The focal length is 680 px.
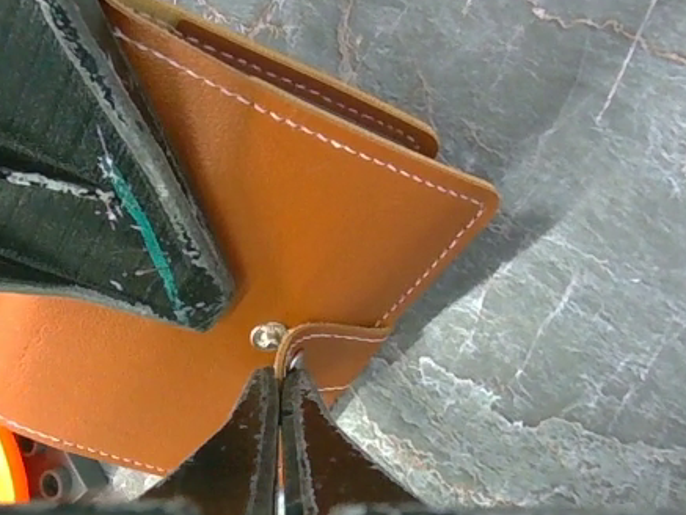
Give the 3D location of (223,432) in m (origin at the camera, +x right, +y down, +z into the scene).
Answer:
(-0.019, 0.027, 0.103)

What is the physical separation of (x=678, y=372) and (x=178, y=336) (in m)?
0.105

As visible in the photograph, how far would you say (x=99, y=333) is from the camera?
0.456ft

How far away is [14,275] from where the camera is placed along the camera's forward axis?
0.112 meters

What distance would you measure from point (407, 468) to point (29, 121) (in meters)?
0.116

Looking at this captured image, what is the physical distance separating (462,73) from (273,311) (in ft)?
0.243

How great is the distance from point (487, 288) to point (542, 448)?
38mm

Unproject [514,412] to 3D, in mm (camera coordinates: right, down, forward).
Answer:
(39, 35, 156)

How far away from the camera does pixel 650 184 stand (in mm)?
149

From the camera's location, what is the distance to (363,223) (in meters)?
0.129

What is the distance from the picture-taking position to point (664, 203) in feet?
0.486

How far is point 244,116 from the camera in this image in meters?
0.111

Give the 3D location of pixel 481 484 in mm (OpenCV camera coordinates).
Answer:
(32, 53, 158)

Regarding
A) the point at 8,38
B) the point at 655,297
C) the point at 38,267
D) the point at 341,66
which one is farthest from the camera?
the point at 341,66

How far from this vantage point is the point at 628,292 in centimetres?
14.9

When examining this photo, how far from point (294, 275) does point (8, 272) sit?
0.052 meters

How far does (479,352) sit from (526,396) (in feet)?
0.047

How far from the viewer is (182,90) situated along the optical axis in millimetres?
106

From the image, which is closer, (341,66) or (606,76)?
(606,76)

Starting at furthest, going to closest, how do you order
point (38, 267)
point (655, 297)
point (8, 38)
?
point (655, 297) > point (38, 267) > point (8, 38)

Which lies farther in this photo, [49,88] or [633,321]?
[633,321]

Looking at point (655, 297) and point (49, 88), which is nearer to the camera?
point (49, 88)

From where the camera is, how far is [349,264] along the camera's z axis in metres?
0.135
